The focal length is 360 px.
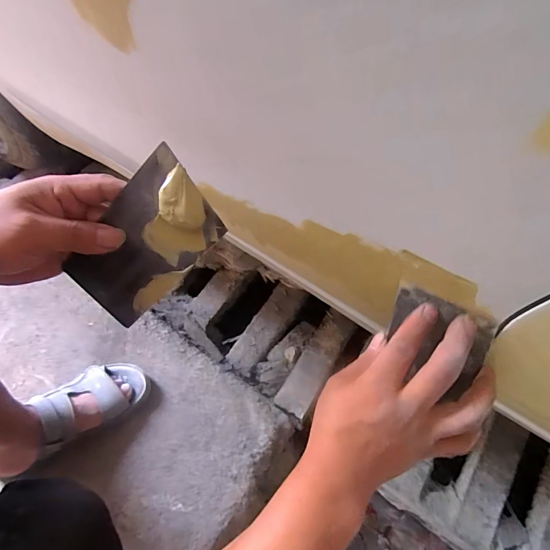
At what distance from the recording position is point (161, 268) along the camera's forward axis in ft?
0.914

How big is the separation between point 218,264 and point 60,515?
56.1 cm

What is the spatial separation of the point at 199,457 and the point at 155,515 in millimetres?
98

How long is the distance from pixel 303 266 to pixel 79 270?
20.6 centimetres

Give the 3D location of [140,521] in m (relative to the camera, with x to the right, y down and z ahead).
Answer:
(-0.206, 0.375, 0.554)

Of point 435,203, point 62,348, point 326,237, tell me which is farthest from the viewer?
point 62,348

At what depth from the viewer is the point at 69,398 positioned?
575mm

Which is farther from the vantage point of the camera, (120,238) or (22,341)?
(22,341)

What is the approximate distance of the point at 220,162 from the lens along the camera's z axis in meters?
0.339

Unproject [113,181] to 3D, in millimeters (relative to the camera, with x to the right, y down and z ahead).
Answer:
(-117, -68, 260)

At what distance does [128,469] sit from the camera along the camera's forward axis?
589 mm

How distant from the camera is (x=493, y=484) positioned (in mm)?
606

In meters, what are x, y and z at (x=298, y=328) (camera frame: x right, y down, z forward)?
(0.050, 0.113, 0.772)

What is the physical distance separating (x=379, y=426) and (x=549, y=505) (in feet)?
1.883

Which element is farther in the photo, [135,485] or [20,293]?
[20,293]

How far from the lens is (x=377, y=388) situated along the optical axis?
0.267 meters

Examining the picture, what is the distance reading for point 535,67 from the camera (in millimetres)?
142

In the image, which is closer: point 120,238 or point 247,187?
point 120,238

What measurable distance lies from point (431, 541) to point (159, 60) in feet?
2.834

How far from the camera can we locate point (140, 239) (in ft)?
0.899

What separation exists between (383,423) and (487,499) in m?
0.499

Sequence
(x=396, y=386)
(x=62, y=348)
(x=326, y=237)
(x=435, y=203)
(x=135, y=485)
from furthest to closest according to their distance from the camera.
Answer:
1. (x=62, y=348)
2. (x=135, y=485)
3. (x=326, y=237)
4. (x=396, y=386)
5. (x=435, y=203)

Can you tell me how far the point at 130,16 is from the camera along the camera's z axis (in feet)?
0.807
